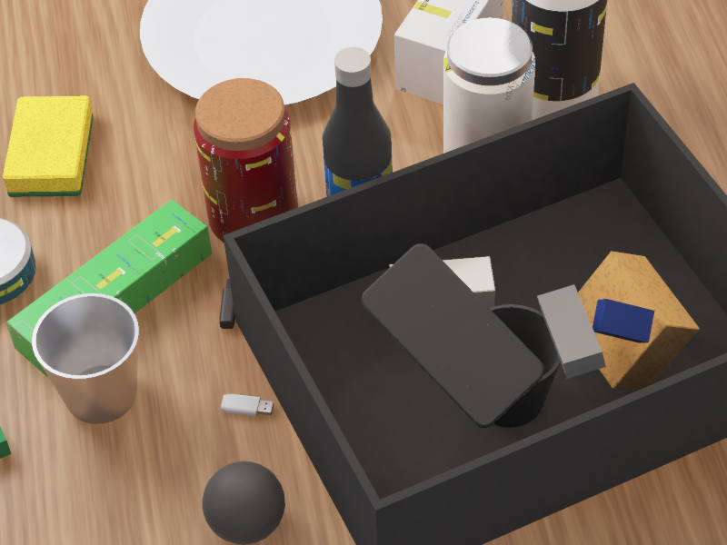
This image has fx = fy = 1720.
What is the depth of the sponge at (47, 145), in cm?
167.5
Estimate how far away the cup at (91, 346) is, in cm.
149.0
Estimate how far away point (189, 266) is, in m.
1.58
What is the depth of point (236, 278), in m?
1.46
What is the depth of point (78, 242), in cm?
160.7
